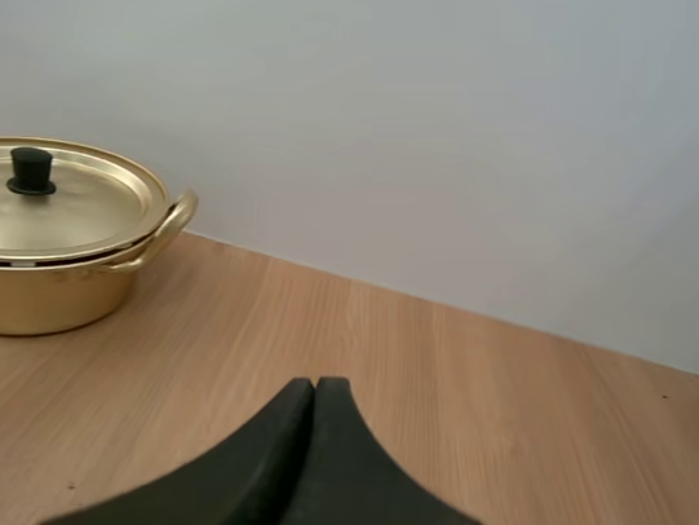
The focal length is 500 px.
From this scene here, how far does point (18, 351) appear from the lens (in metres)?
0.327

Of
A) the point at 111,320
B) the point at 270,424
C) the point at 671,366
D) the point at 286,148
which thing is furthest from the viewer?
the point at 671,366

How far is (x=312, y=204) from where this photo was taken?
46.8cm

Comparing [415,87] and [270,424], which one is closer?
[270,424]

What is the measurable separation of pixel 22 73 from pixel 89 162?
0.371 feet

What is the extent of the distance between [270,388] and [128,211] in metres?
0.162

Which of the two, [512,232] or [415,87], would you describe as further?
[512,232]

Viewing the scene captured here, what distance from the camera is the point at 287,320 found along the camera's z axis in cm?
42.1

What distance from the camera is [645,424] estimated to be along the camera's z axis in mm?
425

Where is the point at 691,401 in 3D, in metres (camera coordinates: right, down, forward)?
(0.340, 0.138, 0.476)

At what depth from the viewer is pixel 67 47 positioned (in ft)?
1.379

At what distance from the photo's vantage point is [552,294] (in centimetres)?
48.9

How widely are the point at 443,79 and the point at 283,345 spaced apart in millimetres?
247

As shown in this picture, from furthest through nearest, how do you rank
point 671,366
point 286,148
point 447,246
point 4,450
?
point 671,366
point 447,246
point 286,148
point 4,450

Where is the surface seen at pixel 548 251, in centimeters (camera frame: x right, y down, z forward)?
(18.9, -1.0, 46.6)

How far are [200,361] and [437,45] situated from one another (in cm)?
29.6

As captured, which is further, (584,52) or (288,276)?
(288,276)

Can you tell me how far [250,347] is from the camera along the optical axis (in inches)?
15.08

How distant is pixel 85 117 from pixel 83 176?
98 mm

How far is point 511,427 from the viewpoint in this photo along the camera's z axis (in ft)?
1.250

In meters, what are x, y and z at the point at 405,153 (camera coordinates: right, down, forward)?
(0.048, -0.095, 0.433)

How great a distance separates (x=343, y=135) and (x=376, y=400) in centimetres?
22.2

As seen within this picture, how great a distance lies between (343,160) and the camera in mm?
443
